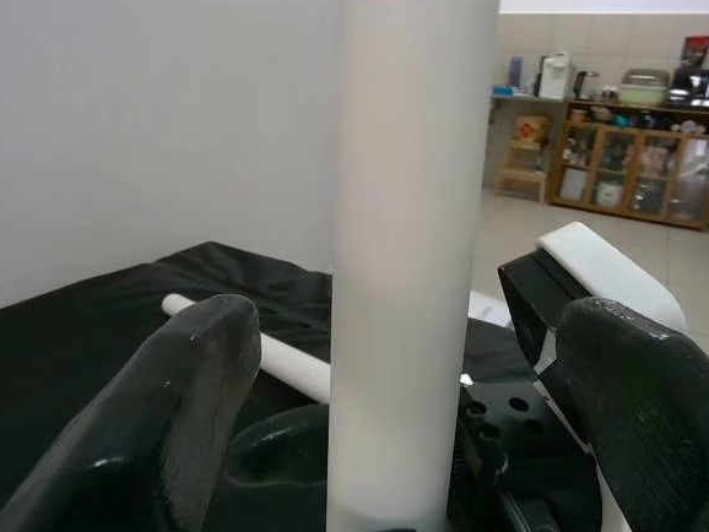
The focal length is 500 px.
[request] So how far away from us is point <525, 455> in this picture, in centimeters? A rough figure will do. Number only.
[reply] 14
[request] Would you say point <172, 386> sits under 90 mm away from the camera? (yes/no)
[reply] Yes
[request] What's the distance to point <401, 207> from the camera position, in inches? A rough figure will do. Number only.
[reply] 4
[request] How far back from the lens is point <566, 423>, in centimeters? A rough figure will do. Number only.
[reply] 15
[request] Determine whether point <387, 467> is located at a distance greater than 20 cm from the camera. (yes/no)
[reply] No
